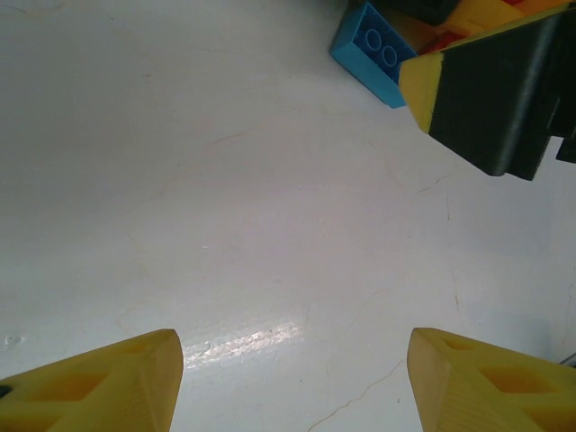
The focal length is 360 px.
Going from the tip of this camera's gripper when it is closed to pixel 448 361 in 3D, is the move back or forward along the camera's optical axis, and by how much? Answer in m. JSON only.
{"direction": "back", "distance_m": 0.022}

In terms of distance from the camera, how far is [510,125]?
135 millimetres

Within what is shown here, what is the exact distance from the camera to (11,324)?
0.15m

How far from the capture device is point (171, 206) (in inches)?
7.03

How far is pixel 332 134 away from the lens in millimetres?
231

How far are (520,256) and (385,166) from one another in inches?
8.64

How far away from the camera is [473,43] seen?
0.13 meters

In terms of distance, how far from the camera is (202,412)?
0.19 m

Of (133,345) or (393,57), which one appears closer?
(133,345)

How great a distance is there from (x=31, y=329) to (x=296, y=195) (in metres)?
0.15

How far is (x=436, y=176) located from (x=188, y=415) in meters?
0.24

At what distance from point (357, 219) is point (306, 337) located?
0.281 ft

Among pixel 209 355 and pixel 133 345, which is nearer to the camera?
pixel 133 345

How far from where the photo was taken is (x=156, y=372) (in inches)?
3.12

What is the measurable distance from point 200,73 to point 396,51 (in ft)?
0.44

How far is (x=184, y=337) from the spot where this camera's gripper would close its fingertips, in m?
0.11

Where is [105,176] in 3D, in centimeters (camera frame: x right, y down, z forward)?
(-8.4, -1.8, 16.2)

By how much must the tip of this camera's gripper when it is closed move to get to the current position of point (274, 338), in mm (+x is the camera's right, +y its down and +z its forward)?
(-10, 40, 120)

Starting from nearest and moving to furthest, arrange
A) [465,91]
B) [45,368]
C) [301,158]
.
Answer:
[45,368]
[465,91]
[301,158]

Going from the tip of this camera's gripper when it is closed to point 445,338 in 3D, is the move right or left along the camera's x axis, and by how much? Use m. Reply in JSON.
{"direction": "right", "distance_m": 0.035}

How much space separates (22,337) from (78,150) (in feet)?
0.27

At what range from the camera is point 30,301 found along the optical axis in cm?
14.9

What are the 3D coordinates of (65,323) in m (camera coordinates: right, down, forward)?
(-0.099, 0.048, 0.156)

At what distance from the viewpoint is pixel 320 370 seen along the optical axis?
0.765 ft

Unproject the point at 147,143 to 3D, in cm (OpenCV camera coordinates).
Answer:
(-6.9, -3.5, 17.1)

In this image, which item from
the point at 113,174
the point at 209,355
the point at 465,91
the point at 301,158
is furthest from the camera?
the point at 301,158

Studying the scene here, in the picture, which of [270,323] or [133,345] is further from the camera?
[270,323]
